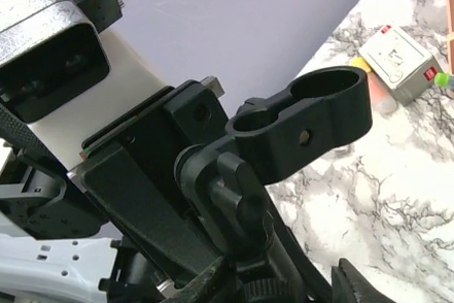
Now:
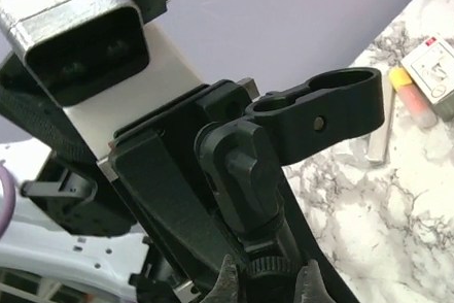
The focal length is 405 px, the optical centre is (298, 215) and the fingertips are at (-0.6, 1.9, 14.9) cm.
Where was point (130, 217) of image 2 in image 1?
[101, 217]
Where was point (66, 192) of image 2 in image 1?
[30, 192]
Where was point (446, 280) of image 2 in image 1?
[415, 260]
